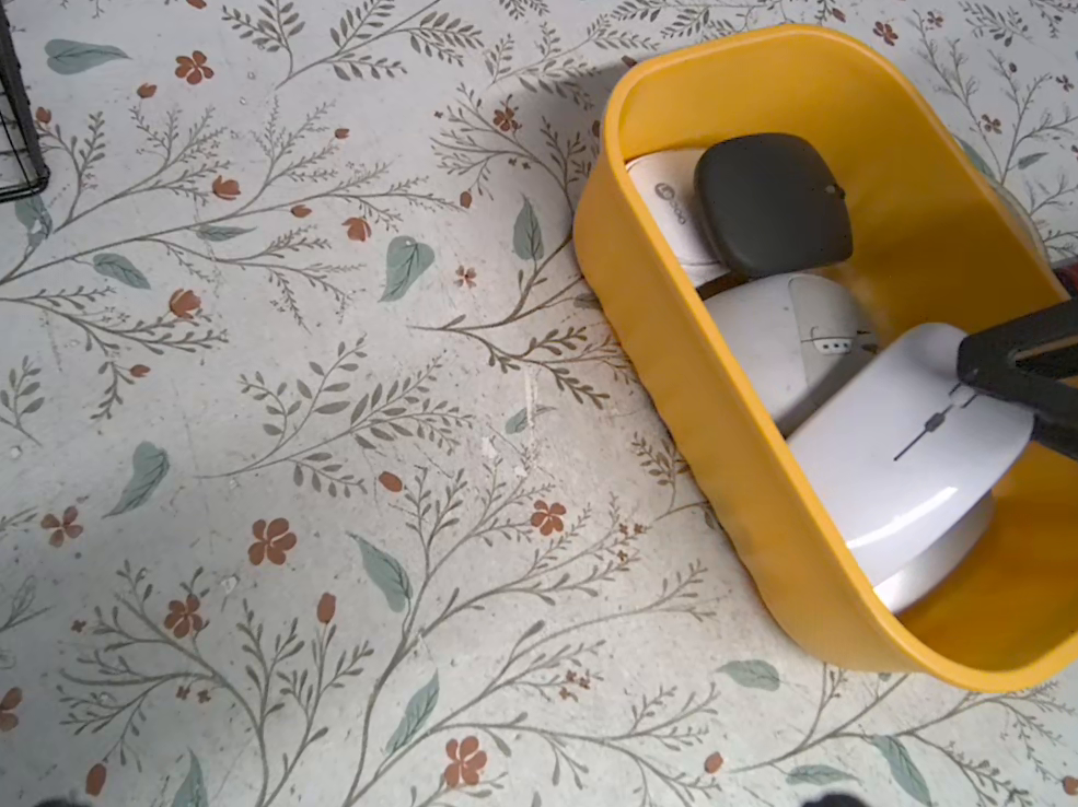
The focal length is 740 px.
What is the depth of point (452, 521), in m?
0.275
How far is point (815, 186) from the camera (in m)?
0.319
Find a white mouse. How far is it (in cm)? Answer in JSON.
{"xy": [791, 324], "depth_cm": 28.7}
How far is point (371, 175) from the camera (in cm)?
32.3
